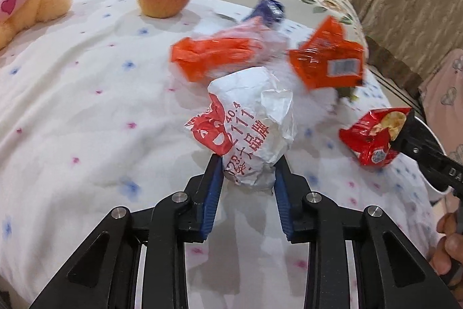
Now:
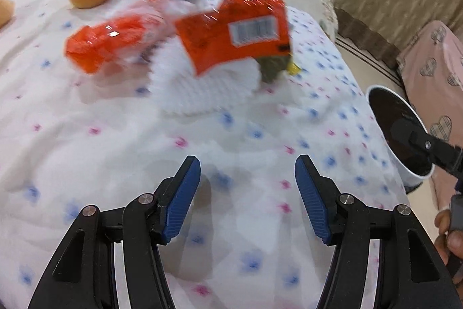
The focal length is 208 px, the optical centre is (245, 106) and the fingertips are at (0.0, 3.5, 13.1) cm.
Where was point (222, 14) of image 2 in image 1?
[322, 52]
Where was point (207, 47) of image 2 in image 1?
[316, 75]
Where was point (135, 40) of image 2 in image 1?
[243, 59]
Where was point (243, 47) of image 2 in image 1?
[334, 78]
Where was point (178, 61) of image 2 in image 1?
[285, 82]
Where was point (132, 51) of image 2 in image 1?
[236, 68]
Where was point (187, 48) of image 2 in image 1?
[299, 74]
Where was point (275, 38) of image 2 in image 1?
[355, 74]
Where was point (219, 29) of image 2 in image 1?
[323, 64]
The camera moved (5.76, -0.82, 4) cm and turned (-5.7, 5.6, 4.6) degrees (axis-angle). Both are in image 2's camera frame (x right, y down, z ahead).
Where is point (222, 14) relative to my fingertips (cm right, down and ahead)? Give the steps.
Match in image 1: (322, 52)
Lens distortion: too large to triangulate
Depth ≈ 11.1 cm
Right of the camera ≈ -1.3 cm
Down from the camera ≈ -5.3 cm
From the fingertips = (right, down, depth) - fingertips = (-1.3, -5.3, 11.1) - (0.0, 3.5, 13.1) = (-1.3, -8.8, -2.0) cm
If I closed now, would that point be between the fingertips? no
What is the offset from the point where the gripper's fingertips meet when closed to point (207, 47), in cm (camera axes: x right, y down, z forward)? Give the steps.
Match in image 1: (316, 75)
Lens distortion: small
With the camera's turn undone = (316, 75) rotated by (5.7, -5.6, -4.6) degrees = (292, 50)
Disparity in x = 292 - 207 = 85 px
Pixels from centre = 292 - 245 = 47 px
Depth = (focal length · move right - pixels from centre · move ahead) / disparity = (208 · 5.76 - 47 · 4) / 85 = (1198.08 - 188) / 85 = 1010.08 / 85 = 11.9 cm
Right of the camera ≈ -2.3 cm
Down from the camera ≈ -3.5 cm
From the fingertips = (right, down, depth) - fingertips = (-2.3, -3.5, 11.9) - (0.0, 3.5, 13.1) = (-2.3, -7.0, -1.2) cm
If I closed now, would that point be between the fingertips? no
